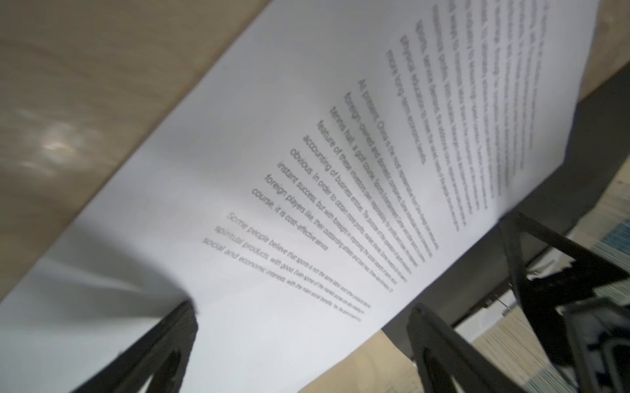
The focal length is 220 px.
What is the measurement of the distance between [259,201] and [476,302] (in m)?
0.334

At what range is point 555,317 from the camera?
17.2cm

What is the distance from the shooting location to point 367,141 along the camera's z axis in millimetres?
78

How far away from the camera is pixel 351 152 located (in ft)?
0.253

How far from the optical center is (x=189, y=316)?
84 millimetres

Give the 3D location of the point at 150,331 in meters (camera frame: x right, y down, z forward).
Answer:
(-0.050, 0.043, 0.071)

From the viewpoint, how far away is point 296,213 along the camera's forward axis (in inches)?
3.19

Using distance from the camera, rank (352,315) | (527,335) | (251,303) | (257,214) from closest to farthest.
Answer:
(257,214)
(251,303)
(352,315)
(527,335)

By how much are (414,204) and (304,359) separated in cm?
12.1

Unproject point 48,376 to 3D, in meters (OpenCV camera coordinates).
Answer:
(-0.085, 0.058, 0.073)

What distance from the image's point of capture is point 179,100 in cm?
4.9

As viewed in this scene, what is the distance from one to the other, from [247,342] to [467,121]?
14.3 cm

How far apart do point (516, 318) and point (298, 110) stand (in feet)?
2.840

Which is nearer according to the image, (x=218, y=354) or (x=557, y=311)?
(x=218, y=354)

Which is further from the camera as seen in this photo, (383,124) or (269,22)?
(383,124)

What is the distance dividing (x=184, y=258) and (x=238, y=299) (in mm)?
32

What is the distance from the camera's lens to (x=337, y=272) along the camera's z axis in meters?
0.114

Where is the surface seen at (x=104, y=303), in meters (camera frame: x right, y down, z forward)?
(-0.061, 0.032, 0.067)

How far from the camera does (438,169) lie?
0.350 feet

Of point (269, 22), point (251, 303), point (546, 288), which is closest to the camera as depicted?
point (269, 22)

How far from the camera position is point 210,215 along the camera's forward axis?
6.7 cm

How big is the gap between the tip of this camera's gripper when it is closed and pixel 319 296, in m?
0.025

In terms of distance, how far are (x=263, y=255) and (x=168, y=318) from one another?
0.037 m

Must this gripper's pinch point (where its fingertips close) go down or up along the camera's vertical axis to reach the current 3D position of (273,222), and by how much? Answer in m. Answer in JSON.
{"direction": "up", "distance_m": 0.040}

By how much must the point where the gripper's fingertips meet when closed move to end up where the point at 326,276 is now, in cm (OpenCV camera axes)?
(1.2, -1.0, 1.7)

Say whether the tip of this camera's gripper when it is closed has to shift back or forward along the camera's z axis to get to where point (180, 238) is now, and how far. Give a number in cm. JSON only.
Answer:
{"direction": "back", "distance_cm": 2.7}

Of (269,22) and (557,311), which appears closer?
(269,22)
